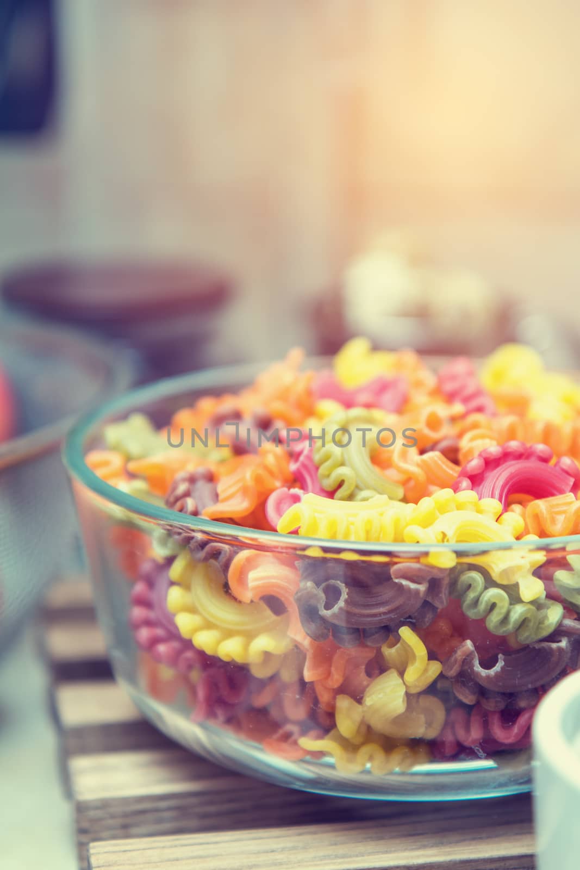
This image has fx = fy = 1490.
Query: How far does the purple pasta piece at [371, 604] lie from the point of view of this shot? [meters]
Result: 0.332 meters
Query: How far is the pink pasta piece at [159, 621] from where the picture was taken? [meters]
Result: 0.373 meters
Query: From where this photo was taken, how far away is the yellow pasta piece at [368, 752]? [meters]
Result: 0.348 meters
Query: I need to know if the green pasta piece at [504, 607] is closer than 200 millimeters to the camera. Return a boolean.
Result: false
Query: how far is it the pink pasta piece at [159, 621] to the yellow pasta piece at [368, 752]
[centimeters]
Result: 6.3 centimeters
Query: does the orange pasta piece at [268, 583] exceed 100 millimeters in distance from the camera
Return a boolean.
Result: true
